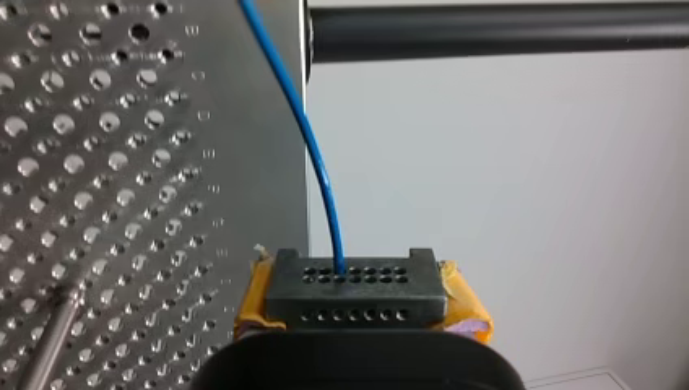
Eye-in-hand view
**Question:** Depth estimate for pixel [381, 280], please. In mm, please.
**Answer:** 115 mm

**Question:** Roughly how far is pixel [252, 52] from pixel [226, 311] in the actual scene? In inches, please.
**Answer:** 6.0 in

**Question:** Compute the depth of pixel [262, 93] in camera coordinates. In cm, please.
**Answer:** 24.1 cm

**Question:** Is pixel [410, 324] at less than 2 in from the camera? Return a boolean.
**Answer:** false

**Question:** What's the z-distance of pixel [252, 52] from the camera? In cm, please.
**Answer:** 23.1 cm

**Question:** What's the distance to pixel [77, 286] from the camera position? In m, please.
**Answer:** 0.266 m

